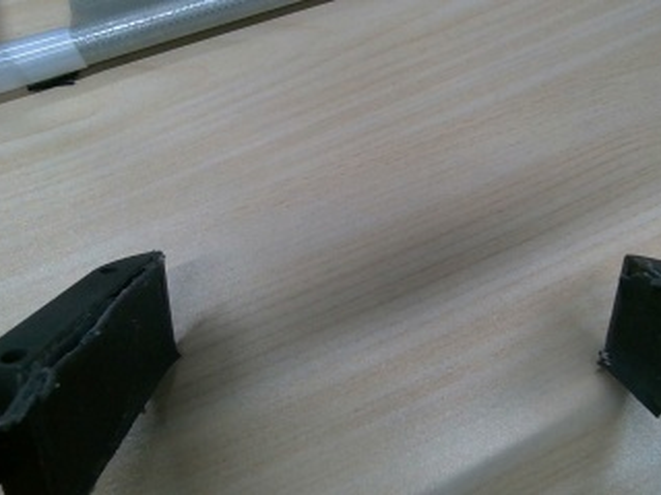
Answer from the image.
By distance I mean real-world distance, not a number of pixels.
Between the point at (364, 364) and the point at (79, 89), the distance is 4.6 inches.
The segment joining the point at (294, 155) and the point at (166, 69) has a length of 2.1 inches.
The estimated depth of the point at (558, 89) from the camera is 5.3 inches.
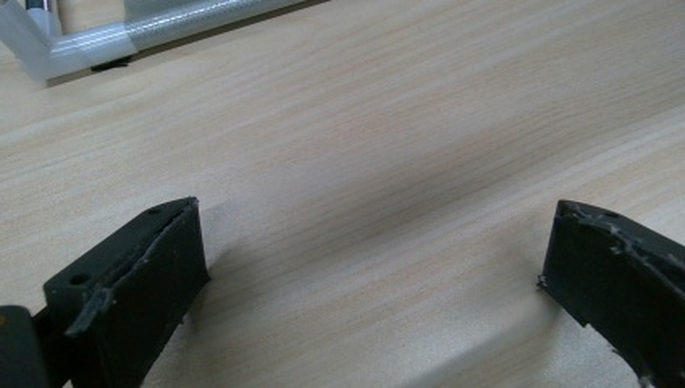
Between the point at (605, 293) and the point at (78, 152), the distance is 6.1 inches.
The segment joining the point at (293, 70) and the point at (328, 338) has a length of 3.8 inches.
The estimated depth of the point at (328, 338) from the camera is 3.8 inches.
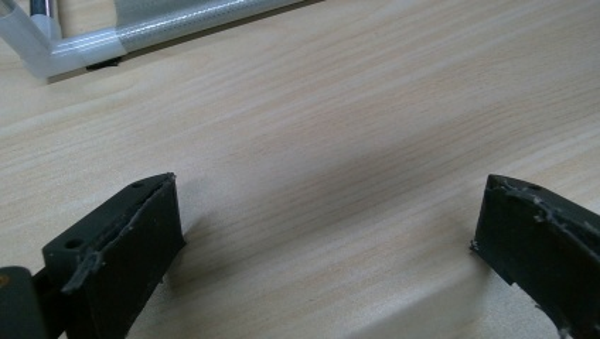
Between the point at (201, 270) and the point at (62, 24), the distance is 5.5 inches.
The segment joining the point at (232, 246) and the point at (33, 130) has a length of 3.7 inches.
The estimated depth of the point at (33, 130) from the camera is 4.7 inches.
